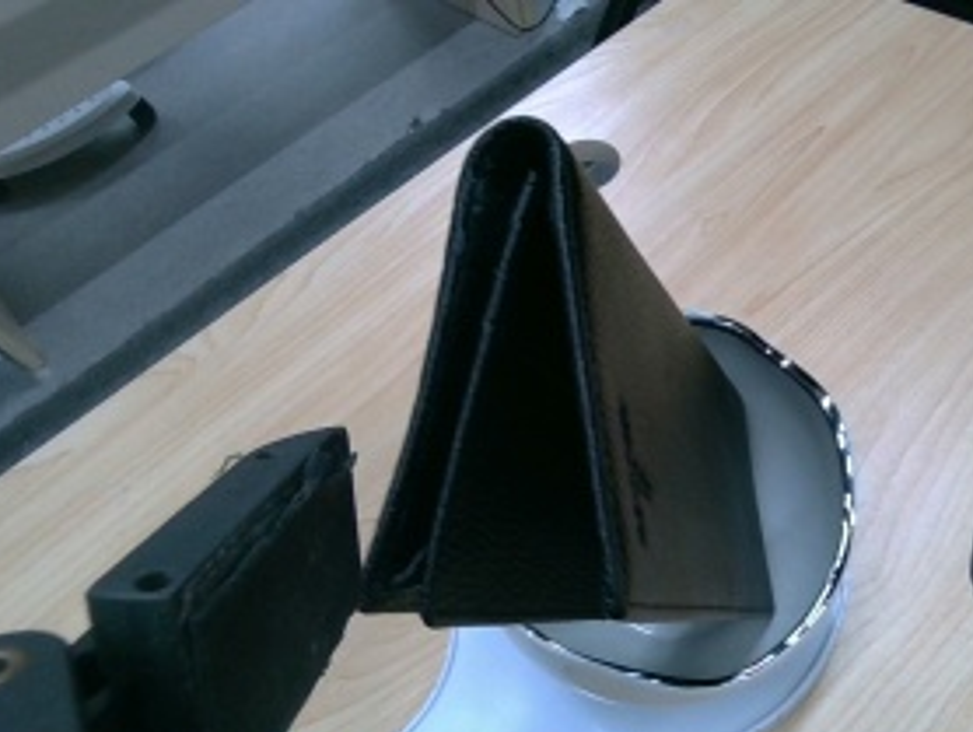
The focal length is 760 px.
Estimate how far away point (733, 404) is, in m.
0.275
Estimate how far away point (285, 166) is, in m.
1.442
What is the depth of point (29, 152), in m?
1.440
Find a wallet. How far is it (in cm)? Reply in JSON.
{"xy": [568, 513], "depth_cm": 16.2}
